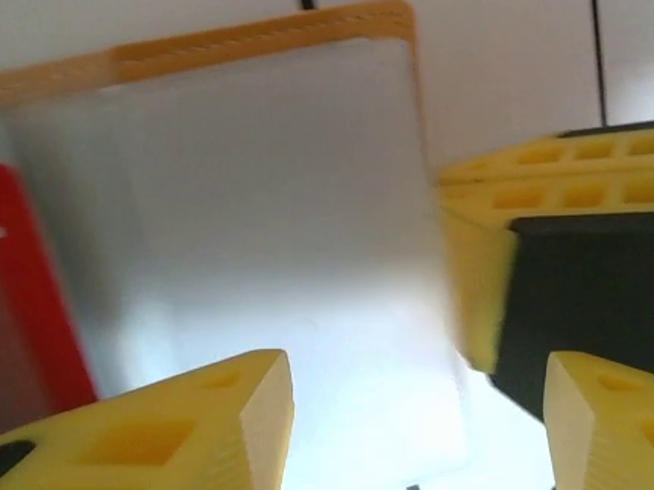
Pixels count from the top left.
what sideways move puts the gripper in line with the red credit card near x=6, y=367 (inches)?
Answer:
Something like 2.4 in to the left.
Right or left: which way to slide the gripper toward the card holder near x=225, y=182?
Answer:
left
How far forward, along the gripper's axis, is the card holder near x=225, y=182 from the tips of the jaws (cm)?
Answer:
About 2.8 cm.
